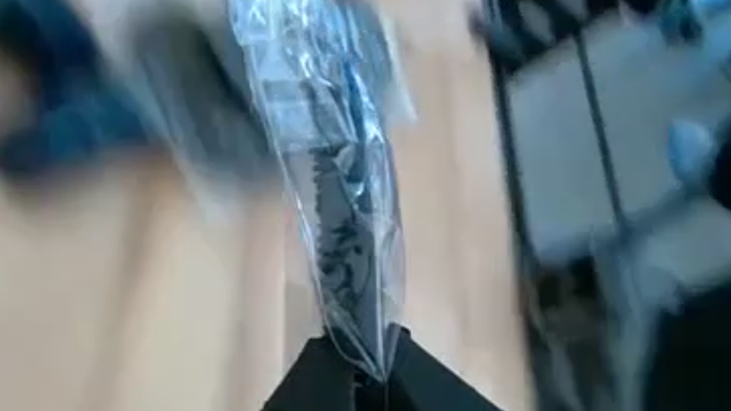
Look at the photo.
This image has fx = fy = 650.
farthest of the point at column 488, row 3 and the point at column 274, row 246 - the point at column 488, row 3
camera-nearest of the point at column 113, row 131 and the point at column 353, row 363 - the point at column 353, row 363
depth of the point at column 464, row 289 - 14.0 inches
